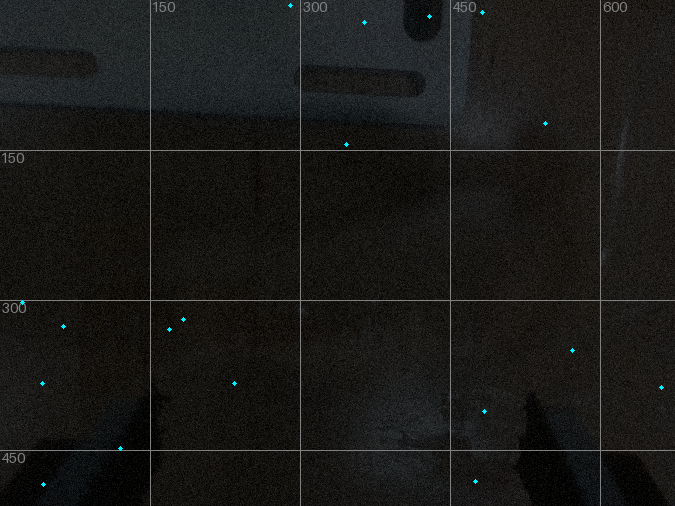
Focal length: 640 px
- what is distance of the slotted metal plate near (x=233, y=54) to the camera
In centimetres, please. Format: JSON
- {"estimate_cm": 14.6}
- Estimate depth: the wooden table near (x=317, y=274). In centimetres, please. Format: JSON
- {"estimate_cm": 16.1}
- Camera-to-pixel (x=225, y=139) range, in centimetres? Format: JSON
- {"estimate_cm": 15.3}
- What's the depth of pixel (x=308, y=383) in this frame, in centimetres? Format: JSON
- {"estimate_cm": 16.5}
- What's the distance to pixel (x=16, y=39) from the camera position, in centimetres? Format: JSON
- {"estimate_cm": 14.0}
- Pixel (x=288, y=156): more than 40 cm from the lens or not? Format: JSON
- {"estimate": false}
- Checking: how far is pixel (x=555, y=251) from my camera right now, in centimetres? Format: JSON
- {"estimate_cm": 16.7}
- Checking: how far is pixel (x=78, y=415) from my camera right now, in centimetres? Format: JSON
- {"estimate_cm": 16.1}
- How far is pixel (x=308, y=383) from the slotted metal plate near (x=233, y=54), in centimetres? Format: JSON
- {"estimate_cm": 8.2}
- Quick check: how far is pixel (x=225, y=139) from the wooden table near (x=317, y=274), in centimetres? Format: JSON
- {"estimate_cm": 4.0}
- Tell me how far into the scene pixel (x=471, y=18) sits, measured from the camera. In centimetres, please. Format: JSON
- {"estimate_cm": 14.9}
